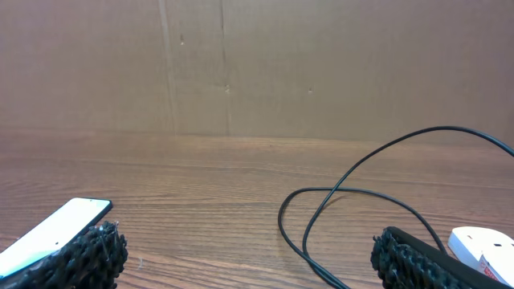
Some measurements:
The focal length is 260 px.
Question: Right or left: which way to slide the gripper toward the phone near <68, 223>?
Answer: To grasp the phone near <68, 223>, the jaws have to slide left.

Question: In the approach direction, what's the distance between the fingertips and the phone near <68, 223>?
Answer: Along where the gripper points, the separation between its tips and the phone near <68, 223> is 21 cm.

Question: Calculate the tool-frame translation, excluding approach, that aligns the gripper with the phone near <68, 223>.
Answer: To line the gripper up with the phone near <68, 223> in its own frame, it should move 26 cm to the left and 18 cm down.

